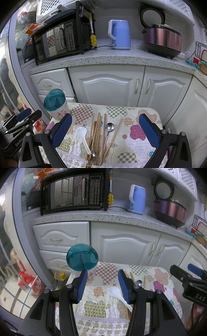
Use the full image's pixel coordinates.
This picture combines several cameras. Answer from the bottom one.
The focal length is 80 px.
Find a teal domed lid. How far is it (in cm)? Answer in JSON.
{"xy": [82, 258], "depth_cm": 33.2}
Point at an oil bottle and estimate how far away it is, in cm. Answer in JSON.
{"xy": [61, 278], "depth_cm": 54.3}
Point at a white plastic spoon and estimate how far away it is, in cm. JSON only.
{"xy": [117, 294], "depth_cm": 29.5}
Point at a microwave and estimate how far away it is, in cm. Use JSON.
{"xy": [72, 192], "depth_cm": 37.3}
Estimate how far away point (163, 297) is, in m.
0.053
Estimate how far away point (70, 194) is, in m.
0.379
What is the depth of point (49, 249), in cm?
51.3
